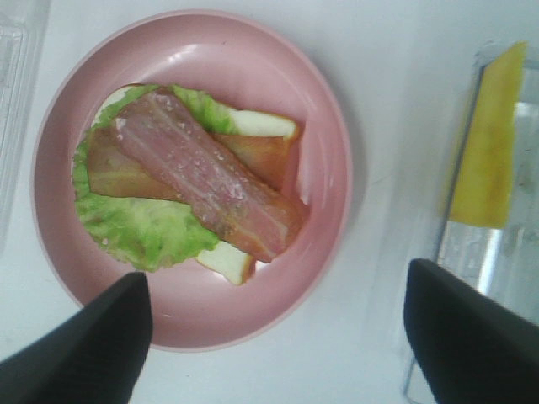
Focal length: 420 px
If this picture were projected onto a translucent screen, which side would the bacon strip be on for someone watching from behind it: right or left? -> Right
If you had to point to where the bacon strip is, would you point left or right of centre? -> Left
